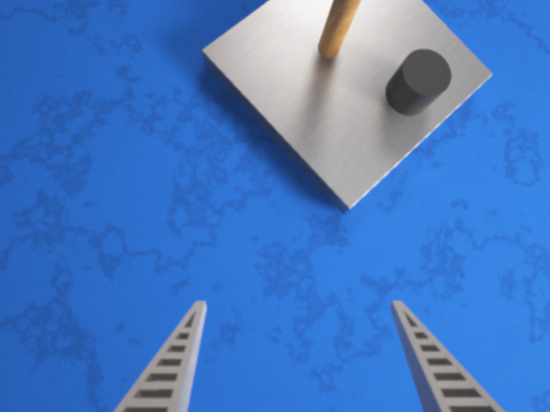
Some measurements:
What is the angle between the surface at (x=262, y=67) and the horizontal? about 0 degrees
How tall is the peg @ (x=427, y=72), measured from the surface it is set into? about 27 millimetres
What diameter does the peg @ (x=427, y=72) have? about 35 millimetres
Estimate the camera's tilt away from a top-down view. about 15 degrees
